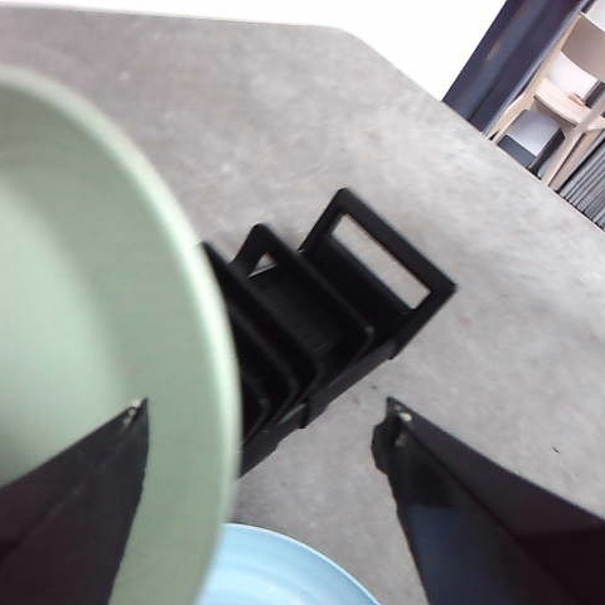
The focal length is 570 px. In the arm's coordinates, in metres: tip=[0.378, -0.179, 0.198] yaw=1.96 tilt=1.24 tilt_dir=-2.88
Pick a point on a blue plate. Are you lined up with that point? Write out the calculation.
Blue plate: pixel (261, 567)
Spot straight below the gripper: (239, 465)
Error right in the image ≈ 0.062 m
Error up in the image ≈ 0.050 m (measured in the arm's xy plane; from this camera angle, the point appears below the landing spot)
Image right, in the arm's axes = (cos(yaw), sin(yaw)) = (cos(1.96), sin(1.96)) = (-0.379, 0.925)
Image up, in the arm's axes = (-sin(yaw), cos(yaw)) = (-0.925, -0.379)
Move = error right × image right + error up × image up = 0.062 × (-0.379, 0.925) + 0.050 × (-0.925, -0.379) = (-0.070, 0.038) m
Target = tip + move = (0.378, -0.179) + (-0.070, 0.038) = (0.308, -0.141) m
Length of the move = √((-0.070)² + 0.038²) = 0.080 m
Lined up (within 0.02 m)? 0.080 ≥ 0.02, so no
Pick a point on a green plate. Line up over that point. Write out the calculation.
Green plate: pixel (37, 293)
Spot straight below the gripper: (239, 465)
Error right in the image ≈ -0.069 m
Error up in the image ≈ 0.078 m
Image right, in the arm's axes = (cos(yaw), sin(yaw)) = (cos(1.96), sin(1.96)) = (-0.379, 0.925)
Image up, in the arm's axes = (-sin(yaw), cos(yaw)) = (-0.925, -0.379)
Move = error right × image right + error up × image up = -0.069 × (-0.379, 0.925) + 0.078 × (-0.925, -0.379) = (-0.046, -0.093) m
Target = tip + move = (0.378, -0.179) + (-0.046, -0.093) = (0.332, -0.272) m
Length of the move = √((-0.046)² + (-0.093)²) = 0.104 m
Already lined up (within 0.02 m)? 0.104 ≥ 0.02, so no
